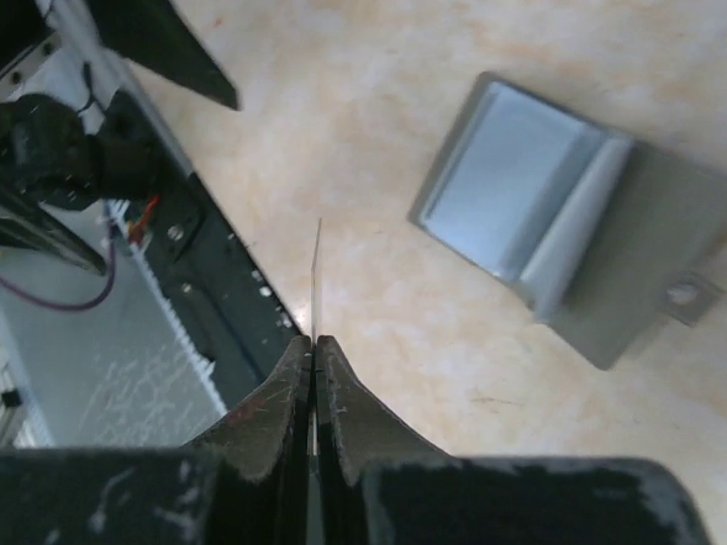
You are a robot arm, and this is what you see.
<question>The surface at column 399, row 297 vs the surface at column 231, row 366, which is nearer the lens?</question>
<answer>surface at column 399, row 297</answer>
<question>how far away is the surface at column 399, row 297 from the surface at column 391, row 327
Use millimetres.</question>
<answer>22</answer>
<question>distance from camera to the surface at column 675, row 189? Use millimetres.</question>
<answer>250</answer>
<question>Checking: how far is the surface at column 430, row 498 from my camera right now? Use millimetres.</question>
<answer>32</answer>
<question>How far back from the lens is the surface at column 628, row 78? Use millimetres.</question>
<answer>285</answer>
